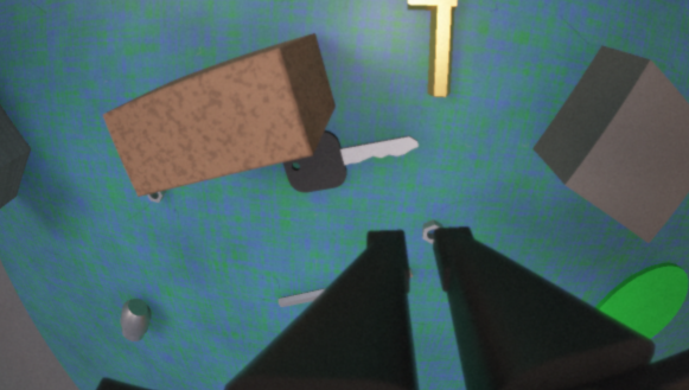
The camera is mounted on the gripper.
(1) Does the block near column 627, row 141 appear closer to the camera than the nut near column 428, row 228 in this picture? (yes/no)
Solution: yes
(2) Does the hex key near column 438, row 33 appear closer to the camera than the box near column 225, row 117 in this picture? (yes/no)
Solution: no
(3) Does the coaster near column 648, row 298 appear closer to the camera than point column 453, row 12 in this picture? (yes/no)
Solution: no
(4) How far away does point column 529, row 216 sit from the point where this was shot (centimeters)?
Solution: 17.0 cm
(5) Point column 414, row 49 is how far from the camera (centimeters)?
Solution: 13.9 cm
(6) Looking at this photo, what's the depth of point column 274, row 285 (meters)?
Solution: 0.208 m
